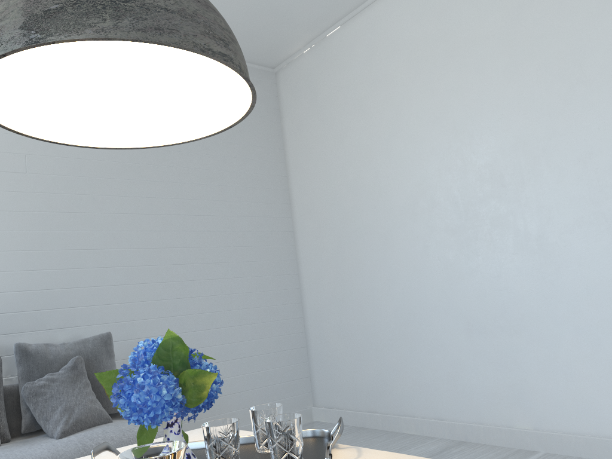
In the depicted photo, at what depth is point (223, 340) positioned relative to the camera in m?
4.78

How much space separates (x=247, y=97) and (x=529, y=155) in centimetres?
277

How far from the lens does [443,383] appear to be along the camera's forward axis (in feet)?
13.4

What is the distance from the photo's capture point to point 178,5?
1003 mm

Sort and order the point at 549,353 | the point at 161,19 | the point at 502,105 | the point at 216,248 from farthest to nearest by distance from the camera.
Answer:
the point at 216,248 → the point at 502,105 → the point at 549,353 → the point at 161,19

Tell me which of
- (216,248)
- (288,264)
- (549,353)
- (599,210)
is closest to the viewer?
(599,210)

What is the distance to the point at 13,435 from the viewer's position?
3.28m

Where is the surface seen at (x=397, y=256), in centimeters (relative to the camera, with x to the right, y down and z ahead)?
(76, 15, 442)

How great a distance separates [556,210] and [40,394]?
340 centimetres

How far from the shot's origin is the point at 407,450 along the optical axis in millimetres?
3836

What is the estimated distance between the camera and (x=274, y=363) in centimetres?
508

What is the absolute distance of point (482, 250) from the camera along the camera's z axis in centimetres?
379

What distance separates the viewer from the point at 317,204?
521 centimetres

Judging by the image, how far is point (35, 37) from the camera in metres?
0.92

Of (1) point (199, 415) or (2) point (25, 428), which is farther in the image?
(1) point (199, 415)

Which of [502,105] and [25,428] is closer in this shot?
[25,428]

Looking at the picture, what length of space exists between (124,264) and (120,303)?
0.32 m

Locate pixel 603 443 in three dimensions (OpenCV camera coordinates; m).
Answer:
(1.77, 1.22, 3.15)

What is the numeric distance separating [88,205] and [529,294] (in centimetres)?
337

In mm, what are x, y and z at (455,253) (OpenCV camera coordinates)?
(1122, 109, 3972)

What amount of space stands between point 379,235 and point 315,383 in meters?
1.69

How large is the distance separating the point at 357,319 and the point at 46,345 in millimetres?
2527
